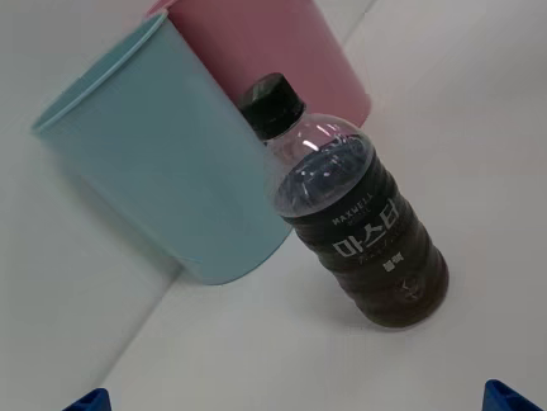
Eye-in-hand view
Q1. need width of the bottle
(A) 0.15 meters
(B) 0.04 meters
(C) 0.06 meters
(D) 0.10 meters
A1. (C)

